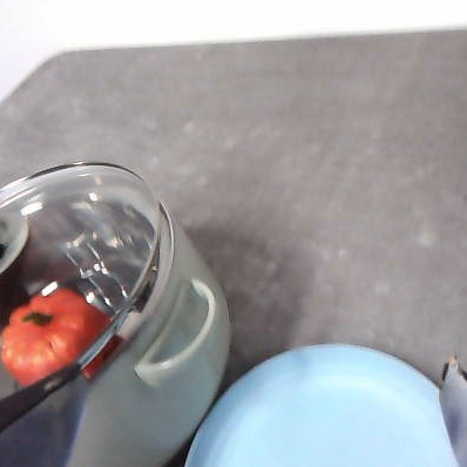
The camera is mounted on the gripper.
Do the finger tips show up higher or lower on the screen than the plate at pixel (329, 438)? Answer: higher
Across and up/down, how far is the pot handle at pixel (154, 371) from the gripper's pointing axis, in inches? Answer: left 2.6 and down 4.0
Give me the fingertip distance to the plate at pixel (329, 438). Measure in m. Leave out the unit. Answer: 0.274
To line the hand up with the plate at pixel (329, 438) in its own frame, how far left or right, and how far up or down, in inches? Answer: right 1.9 and down 7.0
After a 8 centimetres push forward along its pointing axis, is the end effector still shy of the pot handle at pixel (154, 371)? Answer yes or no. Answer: yes
